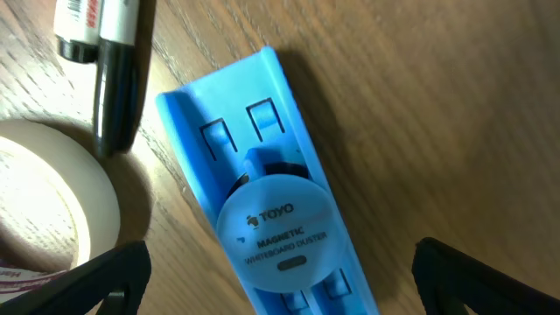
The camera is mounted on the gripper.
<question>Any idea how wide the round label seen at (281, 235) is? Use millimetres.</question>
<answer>49 millimetres</answer>
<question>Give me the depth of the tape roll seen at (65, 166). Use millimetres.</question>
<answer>121 millimetres</answer>
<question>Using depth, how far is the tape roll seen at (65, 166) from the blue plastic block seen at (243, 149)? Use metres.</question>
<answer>0.077 metres</answer>
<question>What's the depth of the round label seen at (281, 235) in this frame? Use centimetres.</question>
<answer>11.5 centimetres</answer>
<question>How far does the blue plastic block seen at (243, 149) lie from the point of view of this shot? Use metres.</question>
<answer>0.125 metres</answer>
